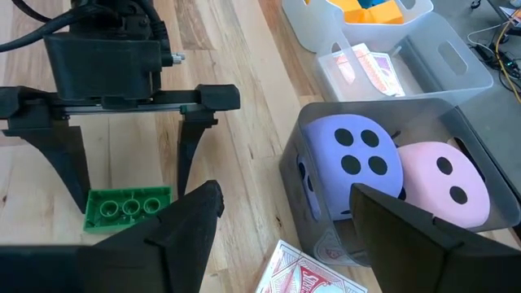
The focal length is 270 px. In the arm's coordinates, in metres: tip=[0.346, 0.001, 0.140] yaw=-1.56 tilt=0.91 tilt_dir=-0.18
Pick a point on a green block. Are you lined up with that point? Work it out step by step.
Green block: at (120, 207)
Spot straight below the gripper: (231, 253)
Gap right in the picture: about -0.096 m
Gap up in the picture: about 0.027 m
Picture right, in the arm's axes = (cos(yaw), sin(yaw)) = (cos(-1.56), sin(-1.56)) = (0.011, -1.000)
Picture up, in the arm's axes = (-sin(yaw), cos(yaw)) = (1.000, 0.011)
Move = gap right * picture right + gap up * picture up = -0.096 * (0.011, -1.000) + 0.027 * (1.000, 0.011) = (0.026, 0.096) m
Target = tip + move = (0.346, 0.001) + (0.026, 0.096) = (0.372, 0.097) m
Distance to move = sqrt(0.026^2 + 0.096^2) = 0.099 m
Lined up (within 0.02 m)? 0.099 >= 0.02, so no
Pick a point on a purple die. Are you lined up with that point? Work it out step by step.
Purple die: at (355, 157)
Spot straight below the gripper: (231, 253)
Gap right in the picture: about 0.086 m
Gap up in the picture: about 0.063 m
Picture right, in the arm's axes = (cos(yaw), sin(yaw)) = (cos(-1.56), sin(-1.56)) = (0.011, -1.000)
Picture up, in the arm's axes = (-sin(yaw), cos(yaw)) = (1.000, 0.011)
Move = gap right * picture right + gap up * picture up = 0.086 * (0.011, -1.000) + 0.063 * (1.000, 0.011) = (0.064, -0.085) m
Target = tip + move = (0.346, 0.001) + (0.064, -0.085) = (0.410, -0.084) m
Distance to move = sqrt(0.064^2 + (-0.085)^2) = 0.106 m
Lined up (within 0.02 m)? 0.106 >= 0.02, so no
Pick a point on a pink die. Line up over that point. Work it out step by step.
Pink die: at (444, 184)
Spot straight below the gripper: (231, 253)
Gap right in the picture: about 0.169 m
Gap up in the picture: about 0.048 m
Picture right, in the arm's axes = (cos(yaw), sin(yaw)) = (cos(-1.56), sin(-1.56)) = (0.011, -1.000)
Picture up, in the arm's axes = (-sin(yaw), cos(yaw)) = (1.000, 0.011)
Move = gap right * picture right + gap up * picture up = 0.169 * (0.011, -1.000) + 0.048 * (1.000, 0.011) = (0.050, -0.168) m
Target = tip + move = (0.346, 0.001) + (0.050, -0.168) = (0.396, -0.167) m
Distance to move = sqrt(0.050^2 + (-0.168)^2) = 0.175 m
Lined up already (within 0.02 m)? 0.175 >= 0.02, so no
